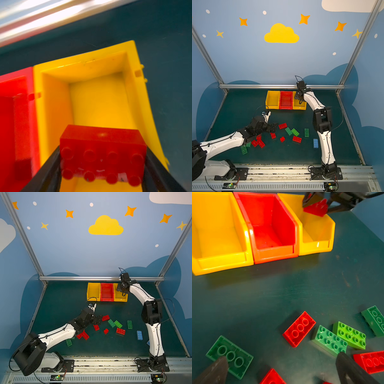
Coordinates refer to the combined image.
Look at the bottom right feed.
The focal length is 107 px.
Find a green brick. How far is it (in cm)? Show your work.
Pixel: (235, 351)
Endpoints: (212, 345), (247, 369)
Apparent span = √((247 − 212)² + (369 − 345)²) = 42 px
Actual span ≈ 6.5 cm
Distance from the camera = focal length × actual span ÷ apparent span = 107 × 6.5 ÷ 42 = 16.6 cm
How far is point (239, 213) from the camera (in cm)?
22.9
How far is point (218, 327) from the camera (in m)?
0.199
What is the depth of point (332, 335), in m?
0.214
